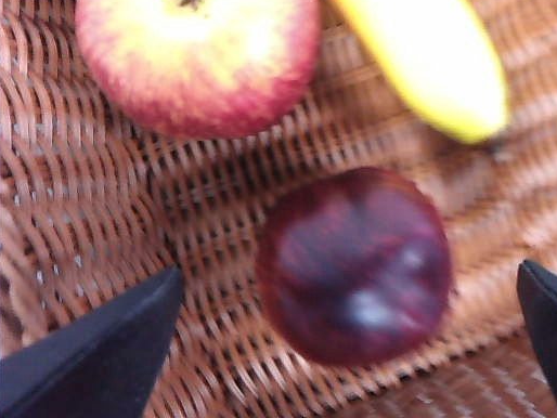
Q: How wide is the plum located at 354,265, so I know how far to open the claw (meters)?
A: Approximately 0.056 m.
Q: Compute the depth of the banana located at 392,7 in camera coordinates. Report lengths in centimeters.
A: I'd say 15.8 cm.
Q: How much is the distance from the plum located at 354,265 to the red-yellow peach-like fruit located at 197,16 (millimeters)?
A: It comes to 75 mm.
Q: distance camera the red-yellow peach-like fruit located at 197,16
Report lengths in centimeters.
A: Roughly 12.7 cm.
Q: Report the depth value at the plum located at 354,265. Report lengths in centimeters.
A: 12.5 cm or so.
